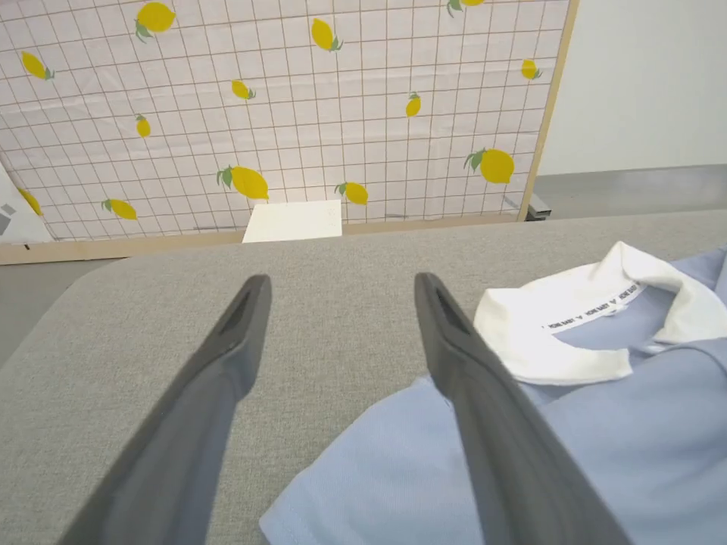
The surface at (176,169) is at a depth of 0.817 m.
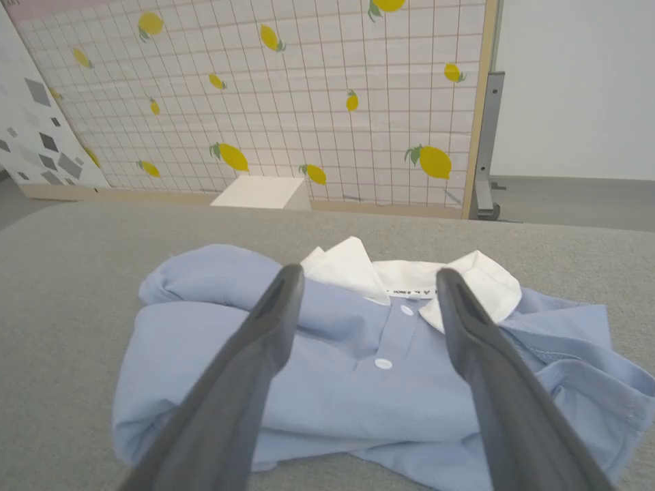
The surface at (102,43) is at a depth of 0.920 m.
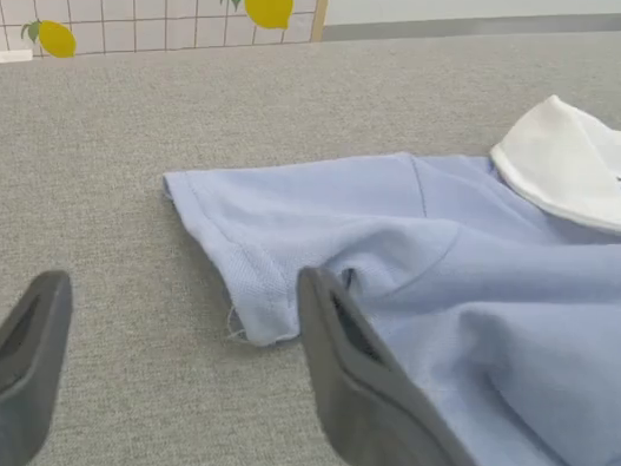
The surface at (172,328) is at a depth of 0.218 m.
